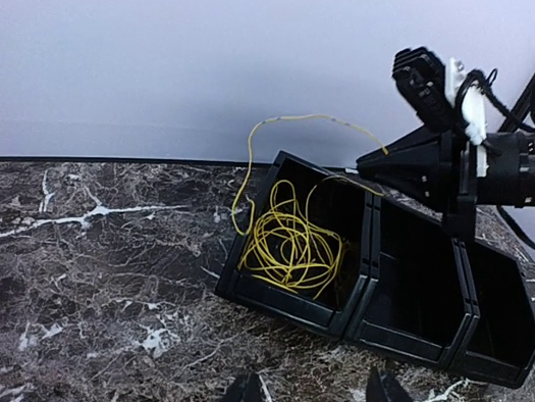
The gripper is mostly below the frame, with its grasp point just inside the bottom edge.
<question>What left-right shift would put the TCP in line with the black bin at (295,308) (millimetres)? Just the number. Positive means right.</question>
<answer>-13</answer>
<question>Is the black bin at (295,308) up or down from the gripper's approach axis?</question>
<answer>down</answer>
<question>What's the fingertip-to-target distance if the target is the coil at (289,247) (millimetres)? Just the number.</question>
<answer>303</answer>
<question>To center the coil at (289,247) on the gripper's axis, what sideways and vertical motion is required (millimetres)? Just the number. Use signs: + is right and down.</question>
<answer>(-22, 120)</answer>
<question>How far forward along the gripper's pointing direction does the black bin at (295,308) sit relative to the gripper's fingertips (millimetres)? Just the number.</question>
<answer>173</answer>
